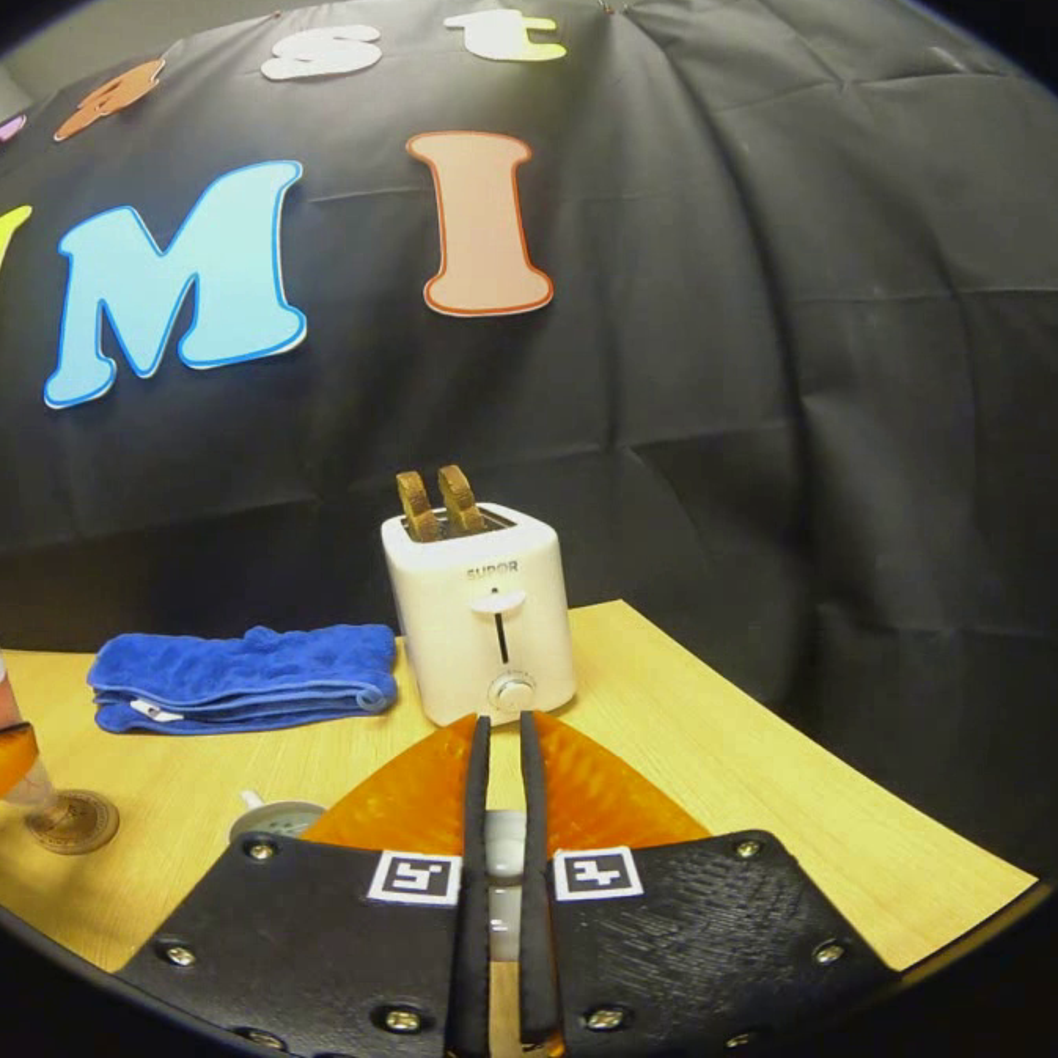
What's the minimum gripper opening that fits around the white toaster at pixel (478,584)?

roughly 117 millimetres

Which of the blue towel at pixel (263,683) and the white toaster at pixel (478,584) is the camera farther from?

the blue towel

